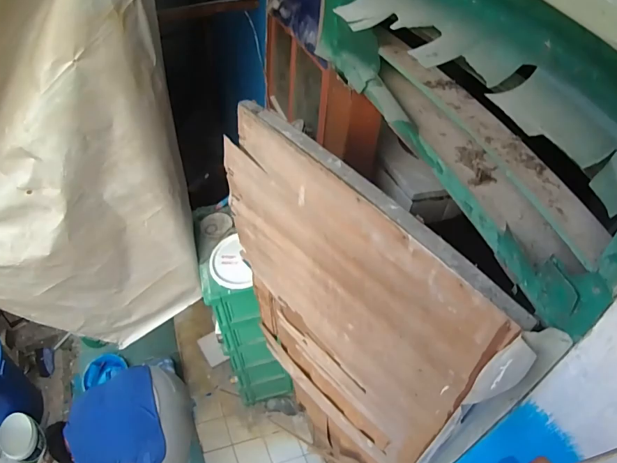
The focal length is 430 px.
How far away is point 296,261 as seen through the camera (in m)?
1.015

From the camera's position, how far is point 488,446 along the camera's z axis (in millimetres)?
760

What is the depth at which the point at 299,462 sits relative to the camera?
225.1cm

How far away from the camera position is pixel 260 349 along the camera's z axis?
2.163 meters

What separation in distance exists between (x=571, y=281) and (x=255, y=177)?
71.8cm

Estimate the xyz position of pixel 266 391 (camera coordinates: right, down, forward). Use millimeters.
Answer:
(-273, 949, 2454)

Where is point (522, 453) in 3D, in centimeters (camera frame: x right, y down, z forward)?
(38.7, 40.2, 63.6)

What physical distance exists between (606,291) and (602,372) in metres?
0.113

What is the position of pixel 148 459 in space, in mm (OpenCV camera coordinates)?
(-687, 885, 1480)

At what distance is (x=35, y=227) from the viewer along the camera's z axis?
1.289 meters

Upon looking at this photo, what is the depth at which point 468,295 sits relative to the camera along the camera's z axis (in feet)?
1.965

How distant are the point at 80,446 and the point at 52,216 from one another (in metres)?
1.055

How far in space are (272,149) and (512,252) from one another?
540 millimetres

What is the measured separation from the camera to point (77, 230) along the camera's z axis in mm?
1361

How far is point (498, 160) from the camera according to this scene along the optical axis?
60.4 centimetres

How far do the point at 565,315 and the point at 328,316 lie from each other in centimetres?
62.0

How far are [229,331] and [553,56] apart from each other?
1841mm

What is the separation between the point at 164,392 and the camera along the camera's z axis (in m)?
1.585
